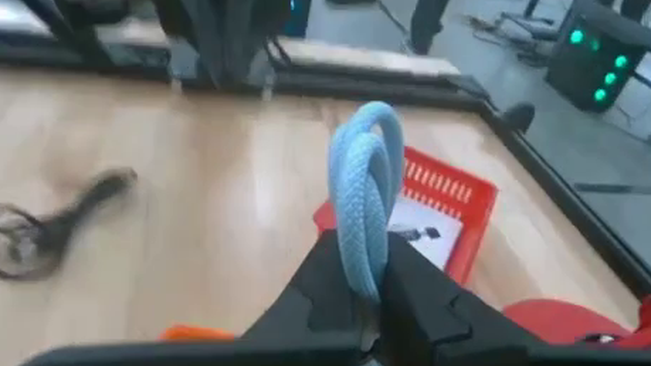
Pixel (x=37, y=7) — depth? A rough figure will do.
49 cm.

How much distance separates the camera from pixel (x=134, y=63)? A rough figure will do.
54 cm.

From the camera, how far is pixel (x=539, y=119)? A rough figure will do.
299 cm.

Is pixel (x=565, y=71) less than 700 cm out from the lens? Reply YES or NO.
YES.

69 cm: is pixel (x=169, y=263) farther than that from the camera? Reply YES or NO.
NO.

